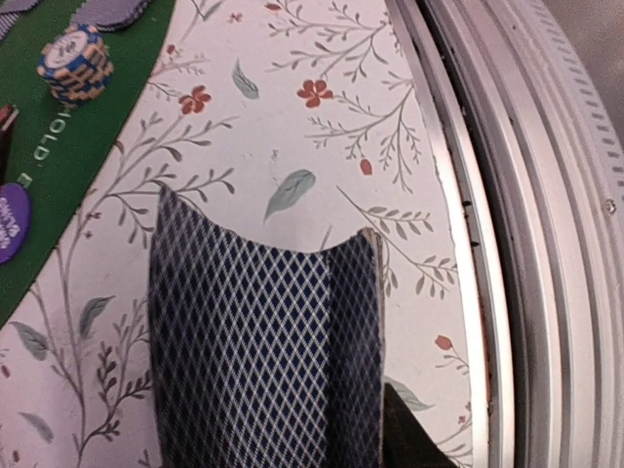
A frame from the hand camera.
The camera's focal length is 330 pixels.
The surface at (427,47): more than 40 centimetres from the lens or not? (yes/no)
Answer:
no
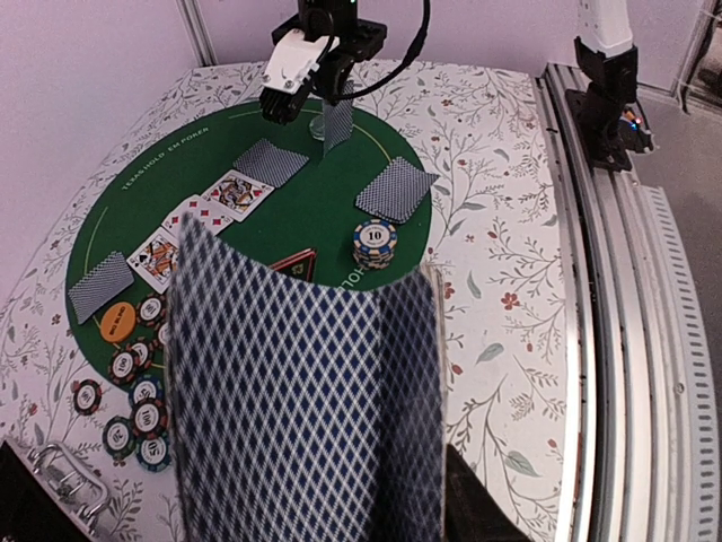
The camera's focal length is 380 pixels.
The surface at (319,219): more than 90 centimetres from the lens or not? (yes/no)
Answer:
no
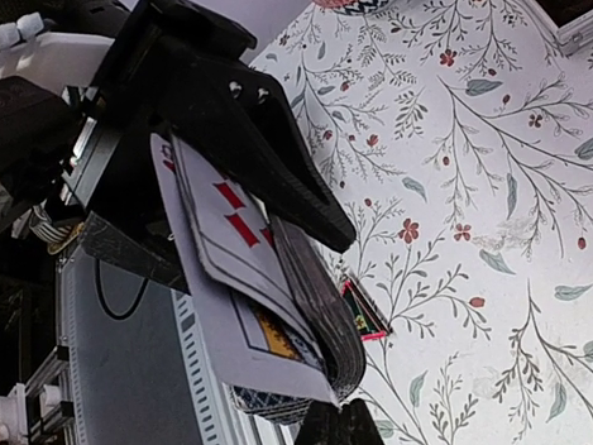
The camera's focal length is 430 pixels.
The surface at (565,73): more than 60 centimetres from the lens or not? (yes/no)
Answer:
no
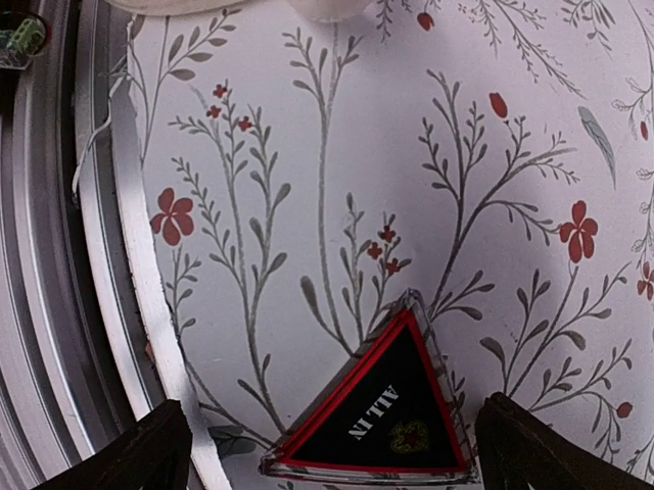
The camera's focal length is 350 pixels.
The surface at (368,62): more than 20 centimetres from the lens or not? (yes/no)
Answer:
no
